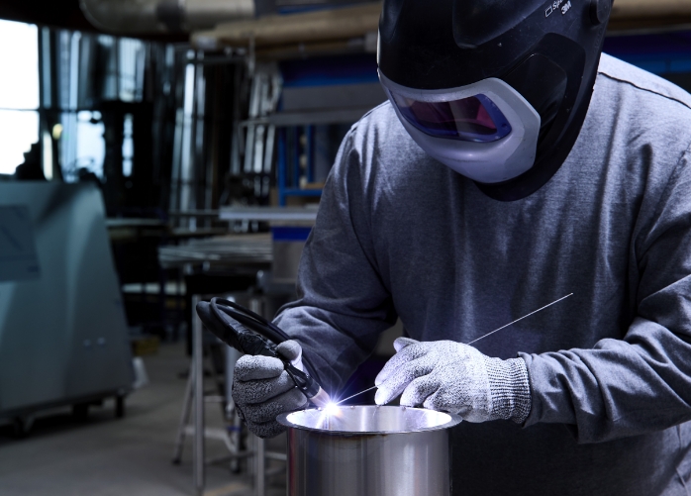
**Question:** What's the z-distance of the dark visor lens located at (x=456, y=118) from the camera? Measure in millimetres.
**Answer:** 1262

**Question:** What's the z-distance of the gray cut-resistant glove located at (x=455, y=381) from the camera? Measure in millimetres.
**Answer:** 1163

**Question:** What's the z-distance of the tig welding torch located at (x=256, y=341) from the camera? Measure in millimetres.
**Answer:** 1247

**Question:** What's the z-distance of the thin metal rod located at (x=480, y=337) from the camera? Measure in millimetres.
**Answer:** 1375

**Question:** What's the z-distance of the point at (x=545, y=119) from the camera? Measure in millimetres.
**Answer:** 1270

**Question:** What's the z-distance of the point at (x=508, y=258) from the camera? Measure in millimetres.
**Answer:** 1366

